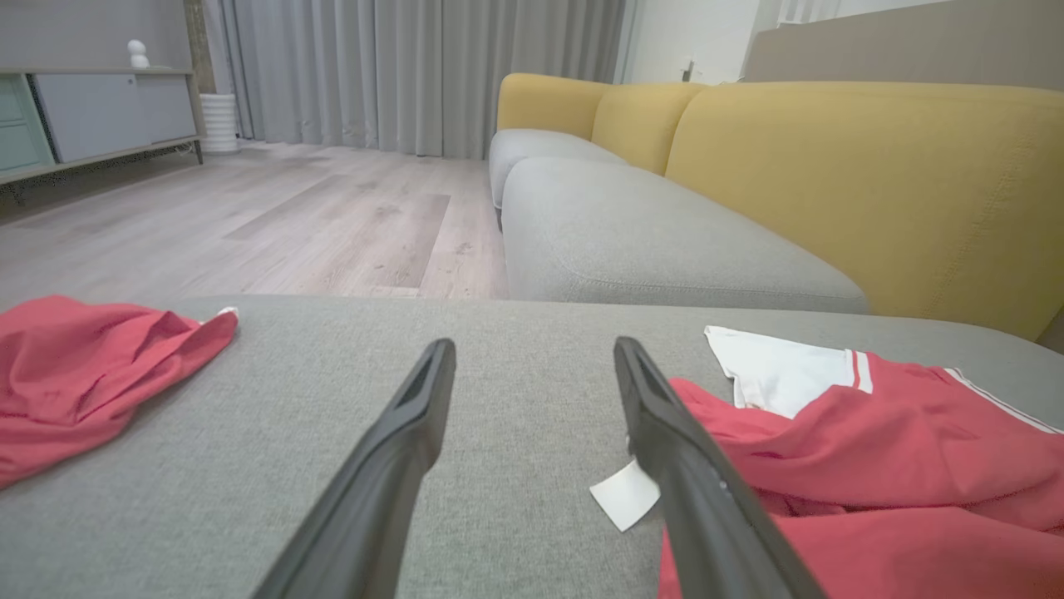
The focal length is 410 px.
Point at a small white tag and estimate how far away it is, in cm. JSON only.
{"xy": [626, 493], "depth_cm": 20.4}
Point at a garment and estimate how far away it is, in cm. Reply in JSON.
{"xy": [90, 356], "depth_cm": 23.8}
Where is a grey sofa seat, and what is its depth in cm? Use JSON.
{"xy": [618, 238], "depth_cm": 67.2}
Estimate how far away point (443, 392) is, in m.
0.09
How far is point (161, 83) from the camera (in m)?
1.94
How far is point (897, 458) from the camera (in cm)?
18.5
